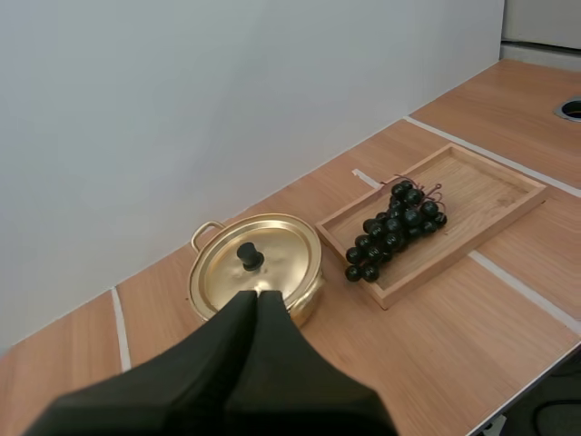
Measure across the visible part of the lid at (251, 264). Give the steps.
True span ≈ 16.9 cm
Edge pixels: (190, 273), (321, 254)
Span in pixels = √((321 − 190)² + (273 − 254)²) = 132 px
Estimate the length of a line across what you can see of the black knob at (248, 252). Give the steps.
True span ≈ 3.3 cm
Edge pixels: (243, 243), (257, 268)
Span in pixels = √((257 − 243)² + (268 − 243)²) = 29 px
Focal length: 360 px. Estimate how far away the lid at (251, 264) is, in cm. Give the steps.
Depth = focal length × true span / span in pixels = 360 × 16.9 / 132 = 46.1 cm
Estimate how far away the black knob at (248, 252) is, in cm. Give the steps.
Depth = focal length × true span / span in pixels = 360 × 3.3 / 29 = 41.0 cm
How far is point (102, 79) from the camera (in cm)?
43.0
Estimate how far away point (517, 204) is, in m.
0.439
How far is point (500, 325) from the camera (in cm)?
36.7
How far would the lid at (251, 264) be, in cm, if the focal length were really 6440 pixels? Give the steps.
Depth = focal length × true span / span in pixels = 6440 × 16.9 / 132 = 824.5 cm
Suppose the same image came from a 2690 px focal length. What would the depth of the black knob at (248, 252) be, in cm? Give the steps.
Depth = focal length × true span / span in pixels = 2690 × 3.3 / 29 = 306.1 cm
